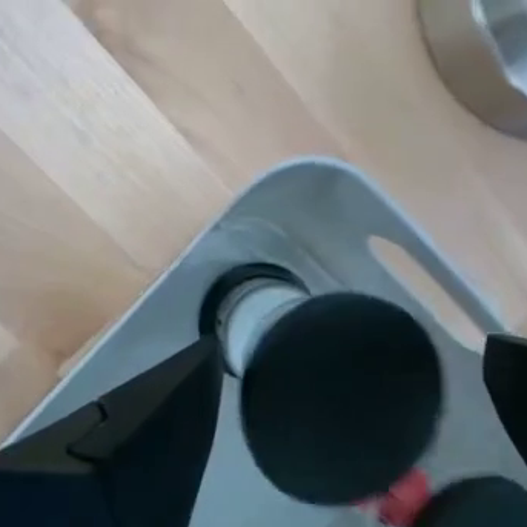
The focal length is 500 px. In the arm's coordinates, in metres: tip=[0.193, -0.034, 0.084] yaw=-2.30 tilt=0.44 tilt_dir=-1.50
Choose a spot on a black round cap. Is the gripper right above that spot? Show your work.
Black round cap: pixel (340, 392)
Going straight down, the gripper lands at: (362, 360)
Error right in the picture ≈ -0.006 m
Error up in the picture ≈ -0.007 m
Picture right, in the arm's axes = (cos(yaw), sin(yaw)) = (cos(-2.30), sin(-2.30)) = (-0.666, -0.746)
Picture up, in the arm's axes = (-sin(yaw), cos(yaw)) = (0.746, -0.666)
Move = error right × picture right + error up × picture up = -0.006 × (-0.666, -0.746) + (-0.007) × (0.746, -0.666) = (-0.001, 0.009) m
Target = tip + move = (0.193, -0.034) + (-0.001, 0.009) = (0.192, -0.025) m
Distance to move = √((-0.001)² + 0.009²) = 0.009 m
Lined up (within 0.02 m)? 0.009 < 0.02, so yes
